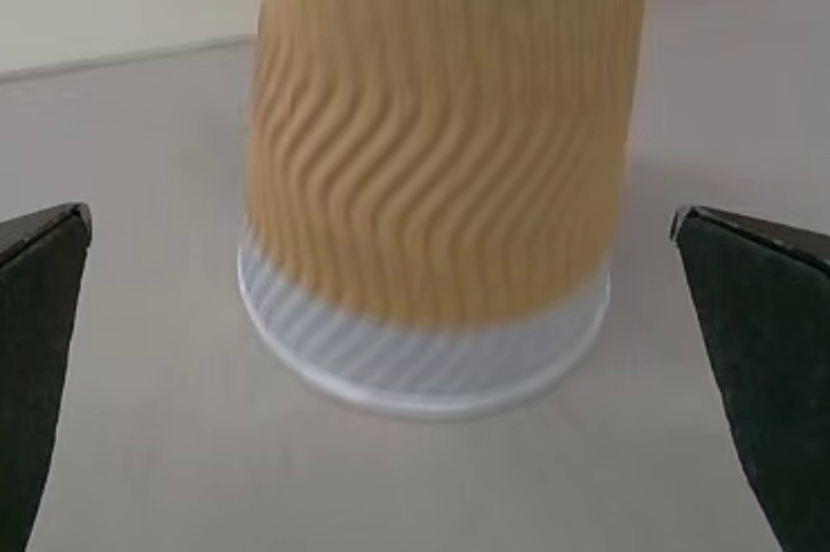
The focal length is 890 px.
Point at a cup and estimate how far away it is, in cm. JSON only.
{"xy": [445, 90], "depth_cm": 11.6}
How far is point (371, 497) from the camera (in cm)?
13.7
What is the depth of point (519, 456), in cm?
14.2
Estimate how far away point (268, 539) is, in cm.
13.2
